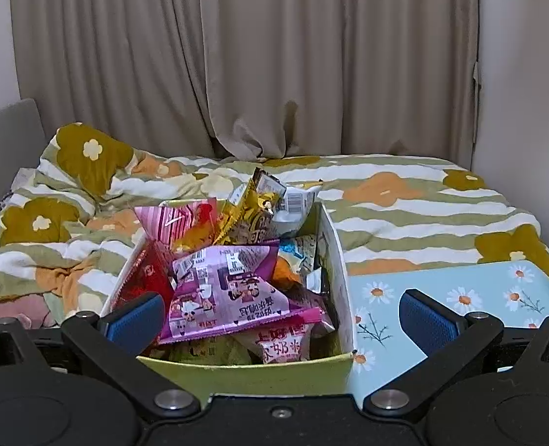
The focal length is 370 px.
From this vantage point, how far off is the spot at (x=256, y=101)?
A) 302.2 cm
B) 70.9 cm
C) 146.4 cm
C) 146.4 cm

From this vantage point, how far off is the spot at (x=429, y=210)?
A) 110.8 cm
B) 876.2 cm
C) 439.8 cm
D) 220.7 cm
A) 110.8 cm

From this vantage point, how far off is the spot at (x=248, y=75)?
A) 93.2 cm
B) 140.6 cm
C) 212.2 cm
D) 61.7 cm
B) 140.6 cm

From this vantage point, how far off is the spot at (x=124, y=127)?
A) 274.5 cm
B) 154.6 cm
B) 154.6 cm

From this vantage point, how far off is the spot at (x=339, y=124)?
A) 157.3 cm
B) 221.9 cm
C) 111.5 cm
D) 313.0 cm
A) 157.3 cm

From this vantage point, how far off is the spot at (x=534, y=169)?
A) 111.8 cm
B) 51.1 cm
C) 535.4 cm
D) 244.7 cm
A) 111.8 cm

